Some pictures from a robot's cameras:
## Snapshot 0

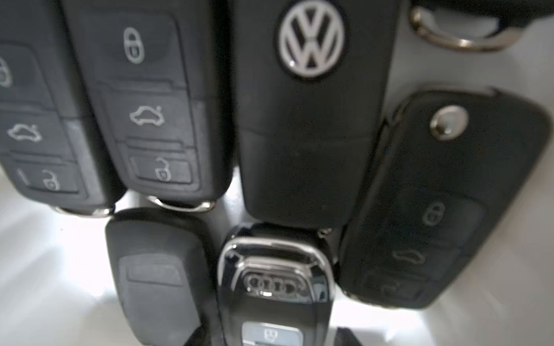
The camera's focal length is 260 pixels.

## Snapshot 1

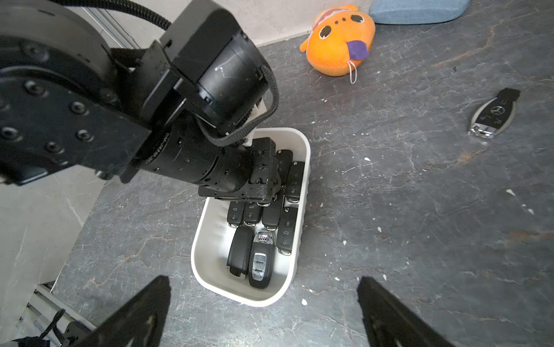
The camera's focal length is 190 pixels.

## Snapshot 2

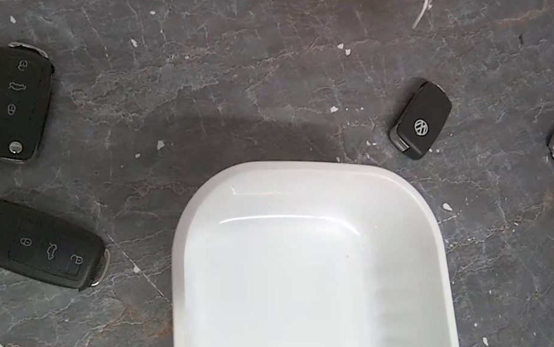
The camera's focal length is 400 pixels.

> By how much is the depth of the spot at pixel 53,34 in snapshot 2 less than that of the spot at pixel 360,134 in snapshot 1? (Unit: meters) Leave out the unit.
0.070
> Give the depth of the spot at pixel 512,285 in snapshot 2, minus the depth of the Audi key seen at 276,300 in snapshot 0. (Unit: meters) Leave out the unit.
0.260
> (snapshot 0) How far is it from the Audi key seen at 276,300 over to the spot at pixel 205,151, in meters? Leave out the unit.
0.050
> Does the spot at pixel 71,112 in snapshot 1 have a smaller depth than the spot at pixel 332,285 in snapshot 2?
Yes.
